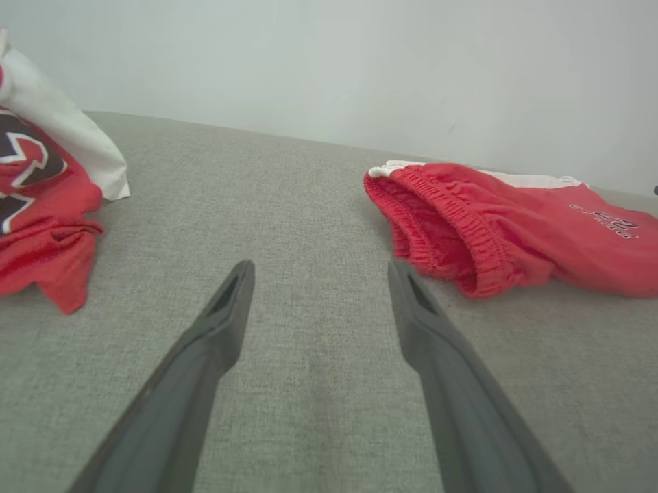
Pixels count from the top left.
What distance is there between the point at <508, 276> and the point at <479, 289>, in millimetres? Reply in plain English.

Straight line: 20 mm.

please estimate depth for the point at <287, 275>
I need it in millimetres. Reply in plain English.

It's about 204 mm away.

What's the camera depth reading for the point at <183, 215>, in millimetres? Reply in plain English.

Depth: 230 mm.

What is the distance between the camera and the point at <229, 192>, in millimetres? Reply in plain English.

About 262 mm.

